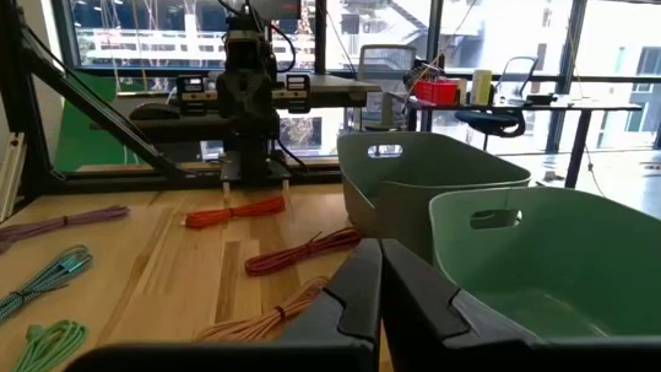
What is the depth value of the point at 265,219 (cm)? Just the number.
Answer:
61
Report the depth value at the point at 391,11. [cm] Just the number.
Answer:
357
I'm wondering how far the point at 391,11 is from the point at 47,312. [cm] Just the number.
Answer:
371
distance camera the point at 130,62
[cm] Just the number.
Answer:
337
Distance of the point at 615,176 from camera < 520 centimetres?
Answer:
Yep
